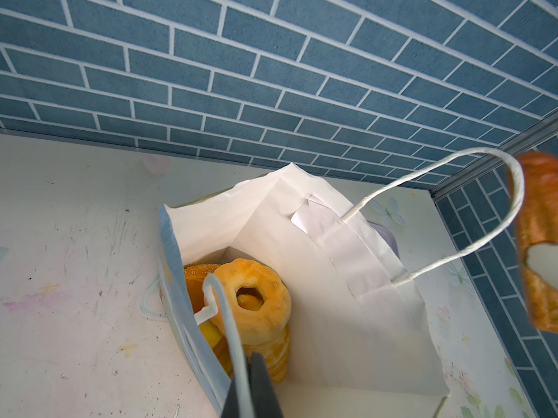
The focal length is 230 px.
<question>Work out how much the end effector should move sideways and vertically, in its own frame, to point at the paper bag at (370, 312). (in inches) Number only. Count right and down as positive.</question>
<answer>(3.9, 2.1)</answer>
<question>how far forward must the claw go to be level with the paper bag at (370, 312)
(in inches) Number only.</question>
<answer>3.1</answer>
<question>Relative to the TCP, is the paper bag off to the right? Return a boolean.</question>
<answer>True</answer>
